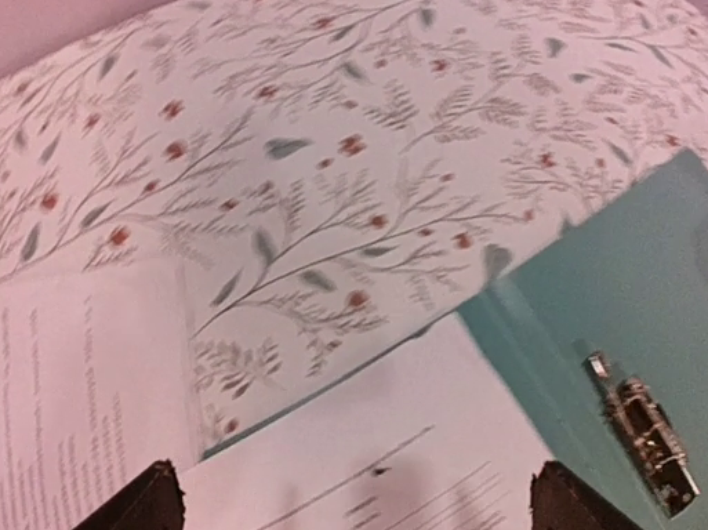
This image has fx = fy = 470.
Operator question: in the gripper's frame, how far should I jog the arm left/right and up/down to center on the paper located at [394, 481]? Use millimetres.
Right 21 millimetres, then down 126 millimetres
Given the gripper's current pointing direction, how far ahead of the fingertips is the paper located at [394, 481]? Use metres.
Approx. 0.10 metres
